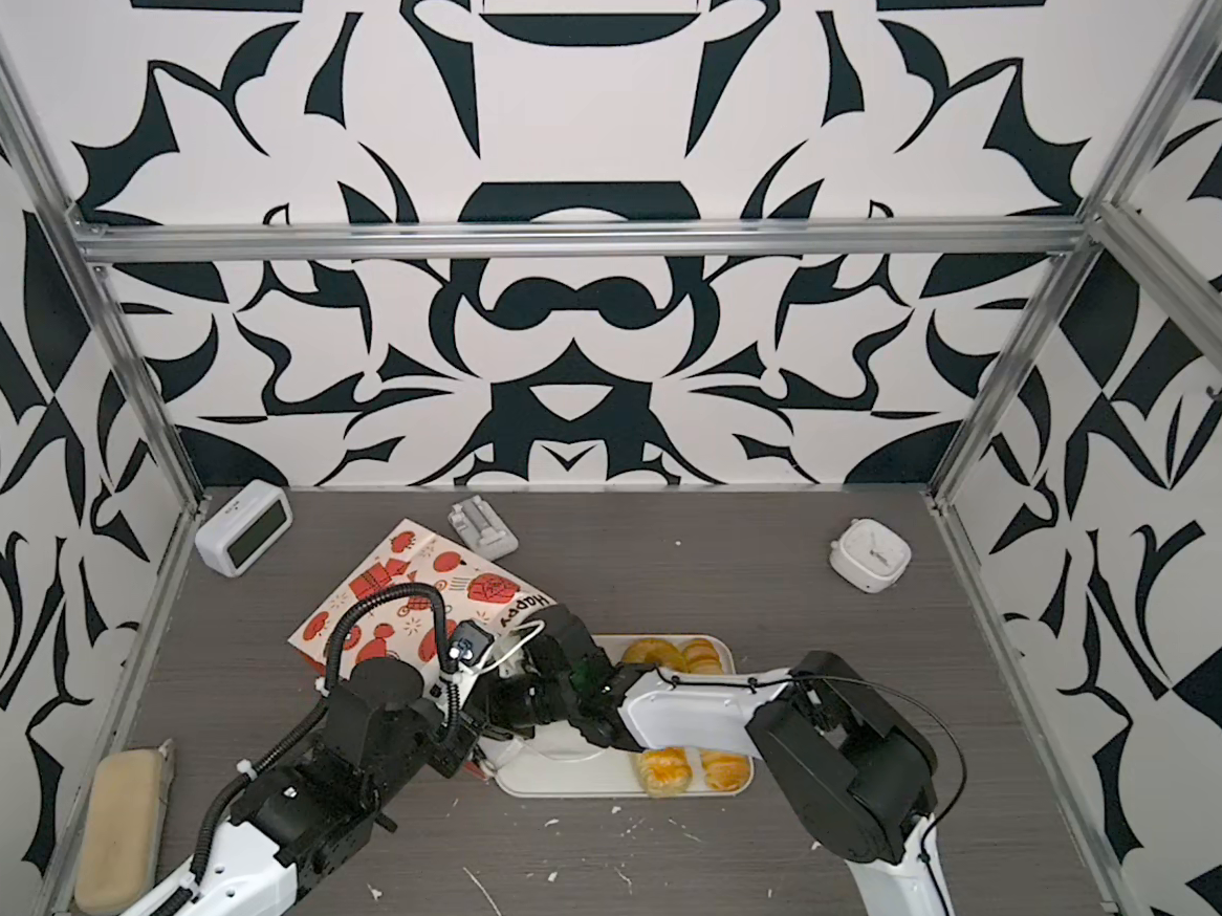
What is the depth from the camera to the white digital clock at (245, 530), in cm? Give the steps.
Edge pixels: (208, 567), (282, 493)
True span: about 14.3 cm
Span in the image = sqrt((282 - 208)^2 + (567 - 493)^2) = 105 px
Focal length: about 790 px
Depth = focal length * true span / span in the image = 790 * 14.3 / 105 = 107.6 cm
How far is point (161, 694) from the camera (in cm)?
102.9
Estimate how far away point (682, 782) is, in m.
0.892
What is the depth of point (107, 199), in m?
0.923
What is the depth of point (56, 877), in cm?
90.6
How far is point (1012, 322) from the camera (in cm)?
105.8
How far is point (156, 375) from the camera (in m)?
1.117
